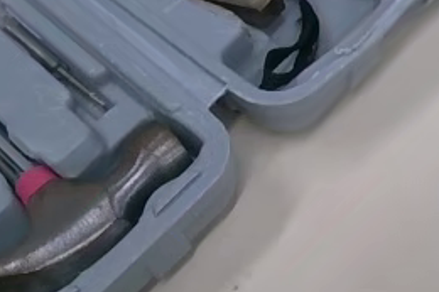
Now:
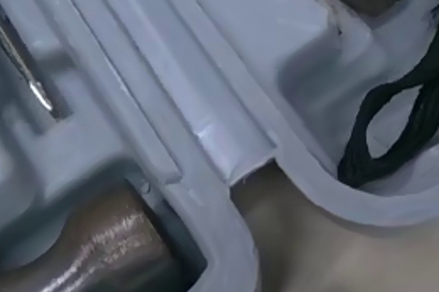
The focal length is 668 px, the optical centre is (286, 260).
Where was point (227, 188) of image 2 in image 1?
[206, 107]
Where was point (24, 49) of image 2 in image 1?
[84, 77]
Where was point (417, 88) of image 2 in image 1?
[297, 51]
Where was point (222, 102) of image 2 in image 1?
[196, 72]
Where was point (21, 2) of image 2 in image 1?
[78, 54]
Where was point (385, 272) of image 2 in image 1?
[301, 148]
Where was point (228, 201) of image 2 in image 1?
[208, 112]
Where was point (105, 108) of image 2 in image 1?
[134, 94]
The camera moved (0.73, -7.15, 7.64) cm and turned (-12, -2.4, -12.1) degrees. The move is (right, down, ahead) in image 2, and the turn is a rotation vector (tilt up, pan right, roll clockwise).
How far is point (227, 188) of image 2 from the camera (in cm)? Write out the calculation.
Same point in image 1: (206, 107)
Lens distortion: small
With the camera's turn undone = (206, 107) rotated by (12, 2.4, 12.1) degrees = (281, -60)
Disparity in y = -60 − 188 = -248 px
Pixels from centre = -60 − 260 = -320 px
Depth = (focal length × move down − pixels from centre × move ahead) / disparity = (668 × (-7.15) − (-320) × 7.64) / (-248) = (-4776.2 − (-2444.8)) / (-248) = -2331.4 / (-248) = 9.4 cm
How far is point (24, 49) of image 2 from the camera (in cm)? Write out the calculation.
Same point in image 1: (84, 77)
Lens distortion: small
With the camera's turn undone = (84, 77) rotated by (12, 2.4, 12.1) degrees = (159, -121)
Disparity in y = -121 − 49 = -170 px
Pixels from centre = -121 − 260 = -381 px
Depth = (focal length × move down − pixels from centre × move ahead) / disparity = (668 × (-7.15) − (-381) × 7.64) / (-170) = (-4776.2 − (-2910.84)) / (-170) = -1865.36 / (-170) = 11.0 cm
